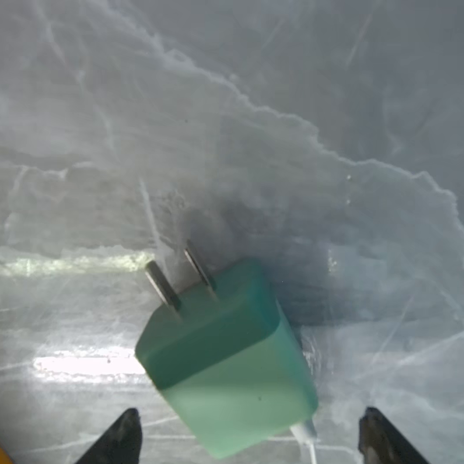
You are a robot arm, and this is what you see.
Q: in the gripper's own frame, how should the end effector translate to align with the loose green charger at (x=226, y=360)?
left 0.8 cm / up 2.6 cm
